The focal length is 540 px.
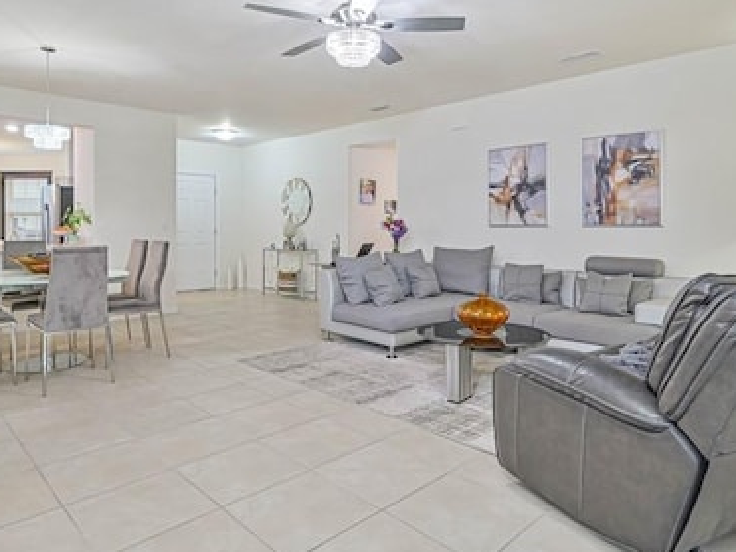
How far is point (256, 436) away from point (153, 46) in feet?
10.2

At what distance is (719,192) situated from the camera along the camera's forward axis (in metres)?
4.43

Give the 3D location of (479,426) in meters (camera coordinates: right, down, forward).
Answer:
(0.63, 0.84, 3.18)

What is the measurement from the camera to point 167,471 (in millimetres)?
2573

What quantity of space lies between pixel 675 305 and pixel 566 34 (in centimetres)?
288

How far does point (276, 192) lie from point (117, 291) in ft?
13.3

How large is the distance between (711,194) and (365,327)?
311cm

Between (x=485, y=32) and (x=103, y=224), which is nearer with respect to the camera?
(x=485, y=32)

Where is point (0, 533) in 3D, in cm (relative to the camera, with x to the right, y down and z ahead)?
(-137, 95, 206)

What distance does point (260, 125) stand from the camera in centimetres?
749

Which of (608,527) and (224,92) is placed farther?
(224,92)

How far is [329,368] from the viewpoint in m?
4.34

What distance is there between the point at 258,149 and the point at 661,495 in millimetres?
8475

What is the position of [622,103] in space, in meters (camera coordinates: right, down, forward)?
(2.33, -1.60, 4.89)

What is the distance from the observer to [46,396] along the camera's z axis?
361cm

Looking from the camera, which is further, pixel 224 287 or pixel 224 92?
pixel 224 287

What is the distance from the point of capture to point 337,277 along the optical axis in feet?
17.3

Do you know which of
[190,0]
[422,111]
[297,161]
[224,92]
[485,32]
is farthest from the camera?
[297,161]

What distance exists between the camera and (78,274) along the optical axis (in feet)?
12.5

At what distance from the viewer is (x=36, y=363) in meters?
4.33

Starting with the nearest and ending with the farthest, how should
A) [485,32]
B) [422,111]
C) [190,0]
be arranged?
[190,0], [485,32], [422,111]

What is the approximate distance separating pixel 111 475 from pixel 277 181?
6895 mm

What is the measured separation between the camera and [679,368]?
1728mm
